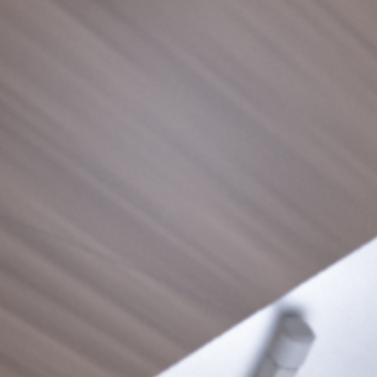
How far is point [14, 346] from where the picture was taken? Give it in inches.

8.0

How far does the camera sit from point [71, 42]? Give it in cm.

16.9

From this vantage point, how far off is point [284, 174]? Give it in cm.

18.8

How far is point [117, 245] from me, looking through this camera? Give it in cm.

19.3

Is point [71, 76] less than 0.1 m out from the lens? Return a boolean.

false

